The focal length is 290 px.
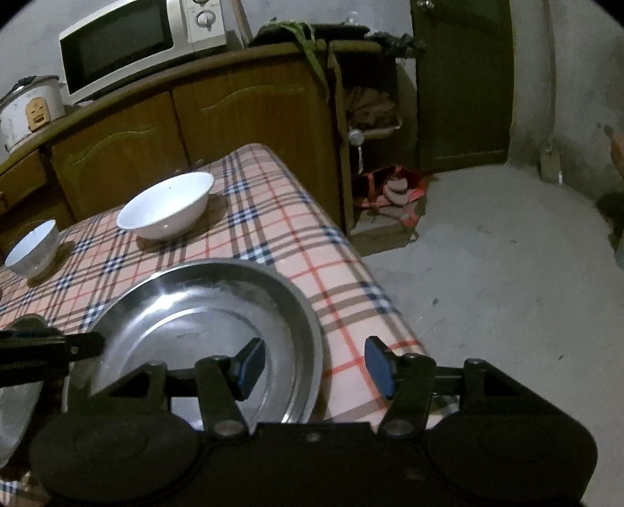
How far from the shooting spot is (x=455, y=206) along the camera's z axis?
1219 millimetres

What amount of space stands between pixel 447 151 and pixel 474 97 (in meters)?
0.40

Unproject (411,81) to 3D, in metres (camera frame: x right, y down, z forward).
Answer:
(0.471, -0.920, 1.114)

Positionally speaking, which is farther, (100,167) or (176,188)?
(100,167)

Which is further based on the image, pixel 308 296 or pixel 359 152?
pixel 359 152

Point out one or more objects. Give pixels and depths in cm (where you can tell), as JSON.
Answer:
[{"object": "white microwave", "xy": [128, 43]}, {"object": "larger steel plate", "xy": [203, 312], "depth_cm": 23.4}]

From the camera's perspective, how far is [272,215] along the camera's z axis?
35.4cm

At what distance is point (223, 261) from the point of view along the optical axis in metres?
0.25

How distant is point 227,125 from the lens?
620 millimetres

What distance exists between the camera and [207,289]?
248 millimetres

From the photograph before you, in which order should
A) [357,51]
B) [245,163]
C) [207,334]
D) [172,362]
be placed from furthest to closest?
[357,51] > [245,163] > [207,334] > [172,362]

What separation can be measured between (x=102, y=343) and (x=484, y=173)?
75.84 inches

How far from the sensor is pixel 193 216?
1.147ft

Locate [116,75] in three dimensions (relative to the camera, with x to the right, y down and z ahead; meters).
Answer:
(-0.519, -0.523, 0.495)

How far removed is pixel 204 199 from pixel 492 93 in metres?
1.86

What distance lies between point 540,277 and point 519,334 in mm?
314

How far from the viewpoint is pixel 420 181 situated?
3.382 feet

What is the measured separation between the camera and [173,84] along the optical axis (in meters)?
0.52
